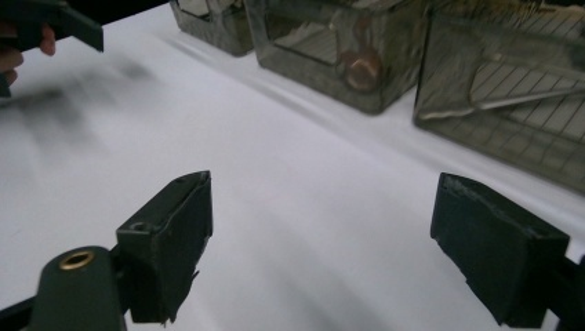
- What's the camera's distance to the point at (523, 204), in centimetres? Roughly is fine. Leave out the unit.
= 16
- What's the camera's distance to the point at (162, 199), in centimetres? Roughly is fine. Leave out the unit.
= 8
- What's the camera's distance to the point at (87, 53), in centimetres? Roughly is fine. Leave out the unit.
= 41
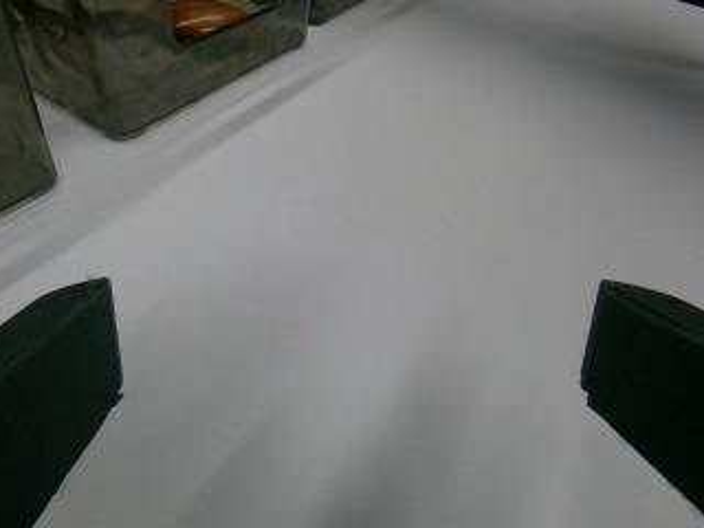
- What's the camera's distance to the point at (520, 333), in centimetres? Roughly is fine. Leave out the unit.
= 18
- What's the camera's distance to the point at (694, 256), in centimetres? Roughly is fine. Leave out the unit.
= 23
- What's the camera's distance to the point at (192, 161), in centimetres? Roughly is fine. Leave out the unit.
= 21
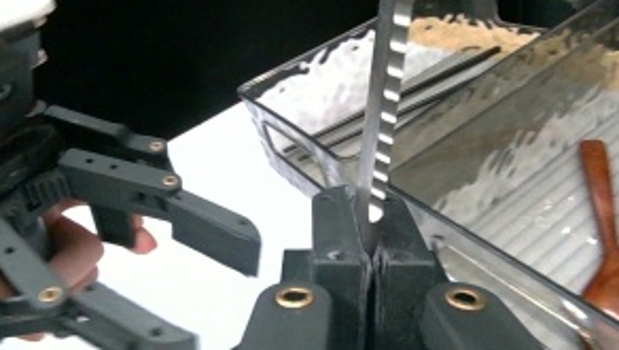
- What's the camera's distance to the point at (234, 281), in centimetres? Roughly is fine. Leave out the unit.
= 31
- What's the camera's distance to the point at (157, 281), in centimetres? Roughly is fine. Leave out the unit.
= 34
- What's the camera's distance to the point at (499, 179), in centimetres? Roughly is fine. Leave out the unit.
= 30
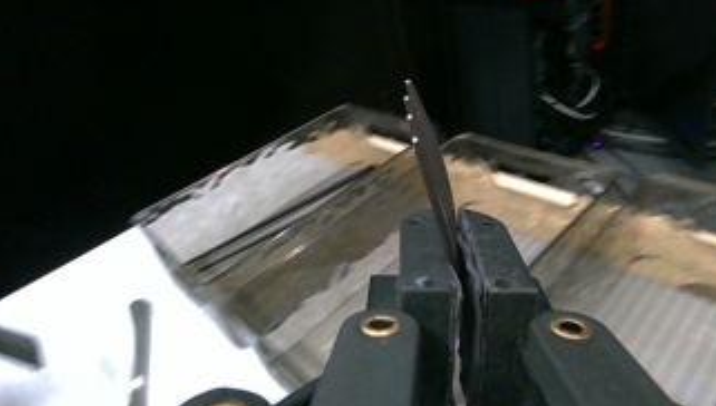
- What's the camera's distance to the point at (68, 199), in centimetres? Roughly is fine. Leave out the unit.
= 101
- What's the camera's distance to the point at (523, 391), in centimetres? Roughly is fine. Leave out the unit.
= 7
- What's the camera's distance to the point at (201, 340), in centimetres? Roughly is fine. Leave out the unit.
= 42
